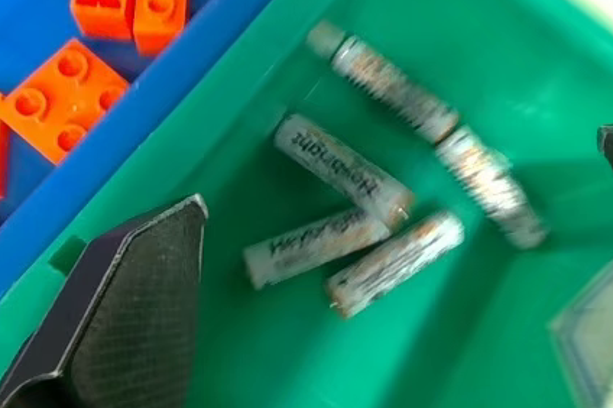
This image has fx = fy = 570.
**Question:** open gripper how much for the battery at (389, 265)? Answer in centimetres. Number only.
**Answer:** 1.4

